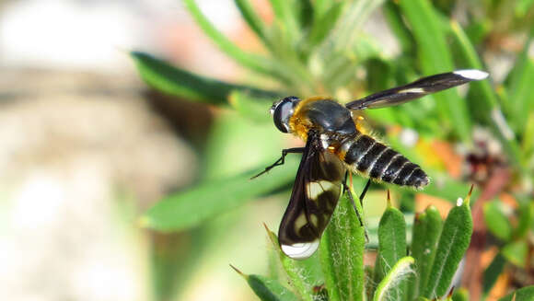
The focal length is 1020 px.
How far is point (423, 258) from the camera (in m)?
0.066
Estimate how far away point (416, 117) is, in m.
0.088
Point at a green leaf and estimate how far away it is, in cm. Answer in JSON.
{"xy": [214, 199], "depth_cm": 8.7}
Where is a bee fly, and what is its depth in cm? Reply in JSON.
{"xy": [343, 156], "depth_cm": 8.7}
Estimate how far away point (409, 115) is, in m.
0.087
